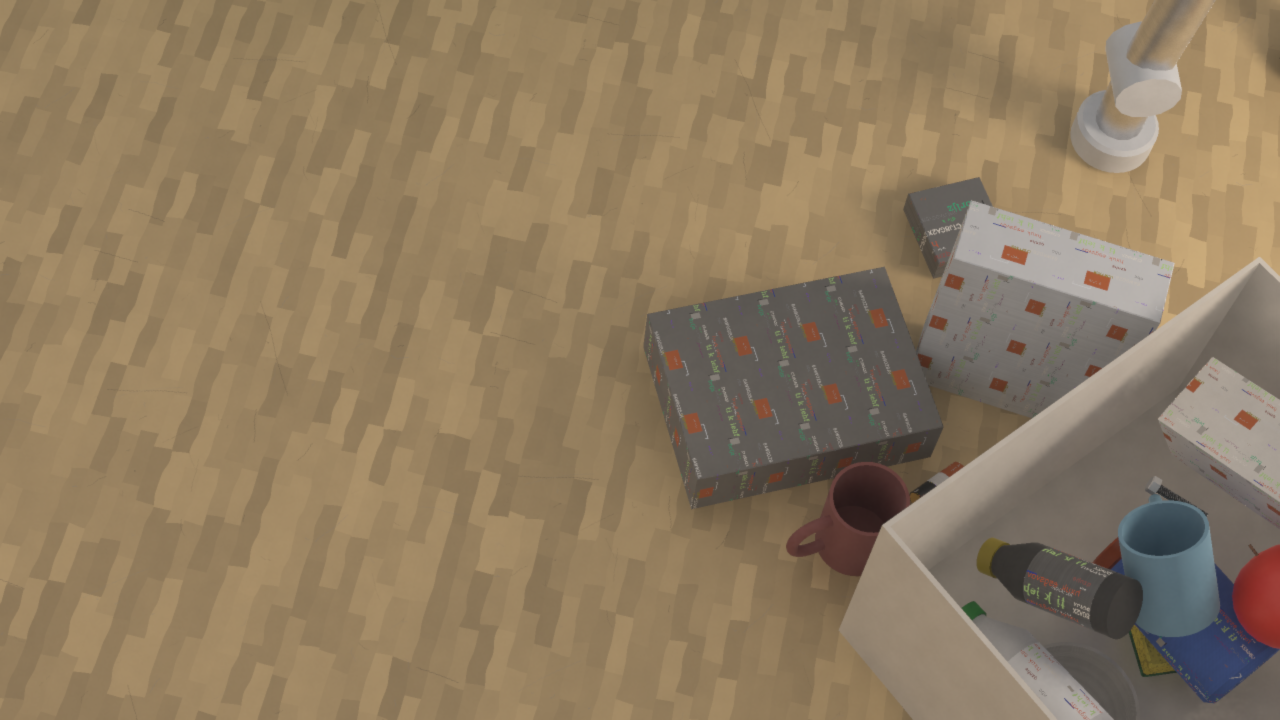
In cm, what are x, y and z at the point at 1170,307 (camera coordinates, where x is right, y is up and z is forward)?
(48.8, 4.8, 179.8)

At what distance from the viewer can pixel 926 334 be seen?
1.674m

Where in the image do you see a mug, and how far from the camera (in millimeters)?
[858, 506], 1681 millimeters

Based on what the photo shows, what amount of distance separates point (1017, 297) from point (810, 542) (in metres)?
0.267

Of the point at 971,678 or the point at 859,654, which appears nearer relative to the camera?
the point at 971,678

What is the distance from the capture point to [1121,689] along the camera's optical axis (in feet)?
5.240

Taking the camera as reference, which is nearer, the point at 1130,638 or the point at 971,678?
the point at 971,678

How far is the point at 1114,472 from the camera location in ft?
5.615

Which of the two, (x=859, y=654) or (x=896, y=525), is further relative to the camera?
(x=859, y=654)

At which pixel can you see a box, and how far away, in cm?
[789, 386], 166.7 cm

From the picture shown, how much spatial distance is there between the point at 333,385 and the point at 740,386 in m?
0.357

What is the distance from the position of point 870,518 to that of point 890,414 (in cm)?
9.2

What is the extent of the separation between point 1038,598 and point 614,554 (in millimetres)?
360

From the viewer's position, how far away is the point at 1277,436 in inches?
59.47

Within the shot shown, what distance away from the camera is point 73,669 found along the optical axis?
157.8cm

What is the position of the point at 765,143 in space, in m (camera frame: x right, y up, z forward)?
(0.119, 0.206, 1.859)

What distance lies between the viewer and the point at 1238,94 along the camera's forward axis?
191.9cm

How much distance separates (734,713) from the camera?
159.2 cm

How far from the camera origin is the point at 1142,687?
1619 mm
